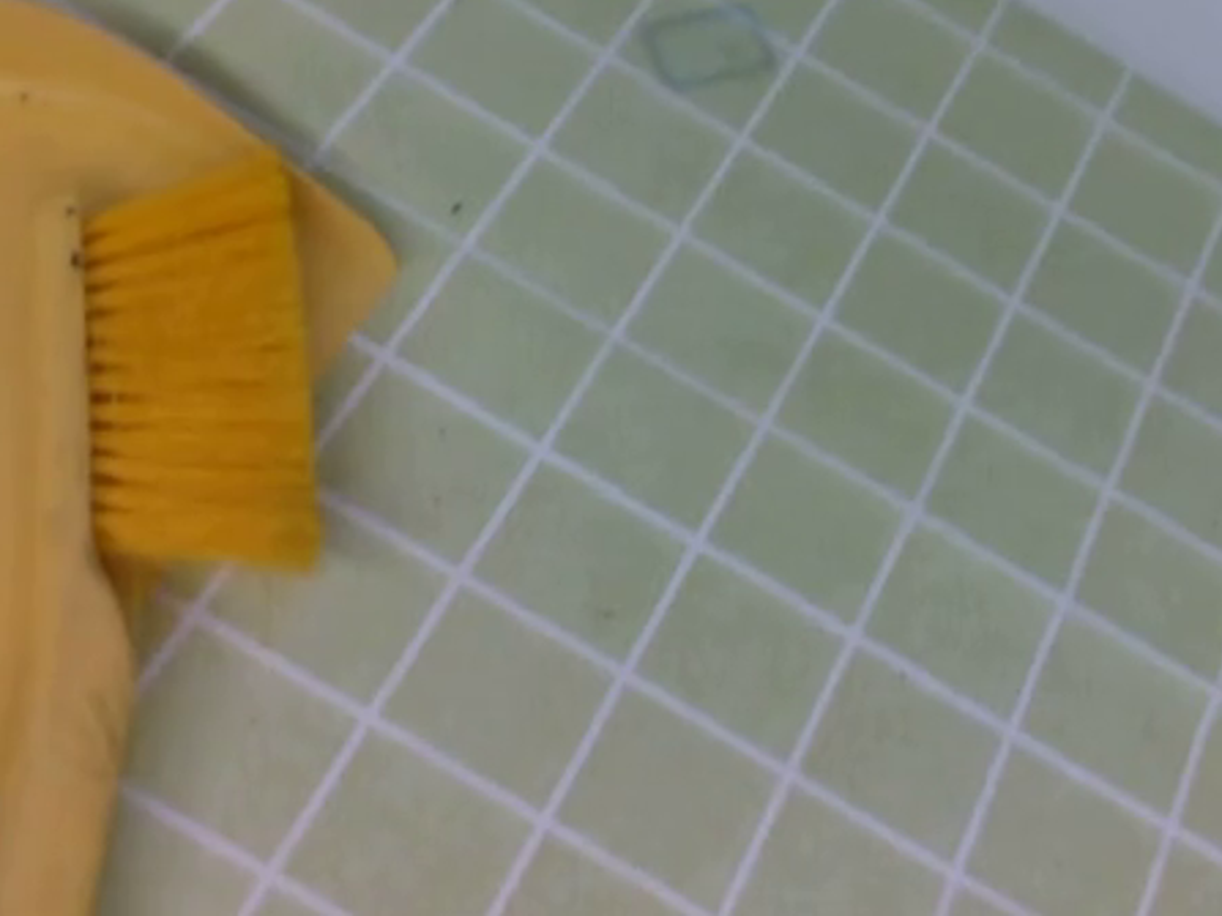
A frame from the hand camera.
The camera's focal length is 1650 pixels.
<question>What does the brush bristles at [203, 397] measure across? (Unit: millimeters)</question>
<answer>Probably around 55 millimeters.</answer>
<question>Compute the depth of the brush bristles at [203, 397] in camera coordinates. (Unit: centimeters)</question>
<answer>Maybe 42.6 centimeters.</answer>
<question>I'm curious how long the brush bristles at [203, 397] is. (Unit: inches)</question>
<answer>I'd say 4.2 inches.</answer>
